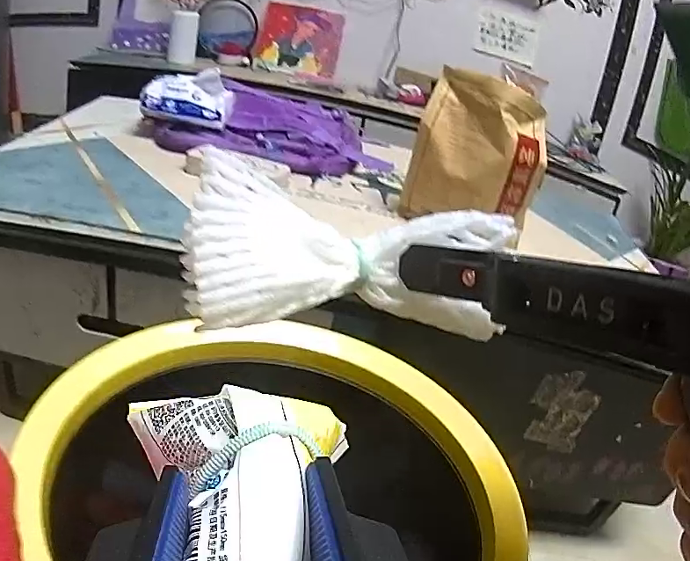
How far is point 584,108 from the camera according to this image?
1.983 m

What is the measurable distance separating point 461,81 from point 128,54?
1.469 metres

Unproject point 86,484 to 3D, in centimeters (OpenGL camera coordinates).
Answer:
(-14.5, -11.5, -26.7)

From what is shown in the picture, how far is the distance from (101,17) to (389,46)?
116.3cm

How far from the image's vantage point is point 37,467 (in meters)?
0.215

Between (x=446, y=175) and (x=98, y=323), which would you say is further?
(x=446, y=175)

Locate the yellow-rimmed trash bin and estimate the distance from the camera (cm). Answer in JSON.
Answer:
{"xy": [65, 411], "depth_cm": 25.1}

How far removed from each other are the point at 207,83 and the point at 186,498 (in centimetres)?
92.3

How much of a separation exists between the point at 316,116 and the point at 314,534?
1.047 m

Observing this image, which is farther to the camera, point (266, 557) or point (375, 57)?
point (375, 57)

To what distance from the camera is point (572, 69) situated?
1.914m

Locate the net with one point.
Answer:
(267, 253)

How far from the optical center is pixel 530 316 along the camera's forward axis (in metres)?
0.132

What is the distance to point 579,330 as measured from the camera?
4.86 inches

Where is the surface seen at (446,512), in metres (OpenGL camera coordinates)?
(0.067, -0.139, -0.309)

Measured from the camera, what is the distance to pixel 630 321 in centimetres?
11.4

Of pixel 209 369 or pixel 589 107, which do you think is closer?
pixel 209 369

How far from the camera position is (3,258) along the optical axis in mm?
627

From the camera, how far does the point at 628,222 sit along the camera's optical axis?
219.2cm
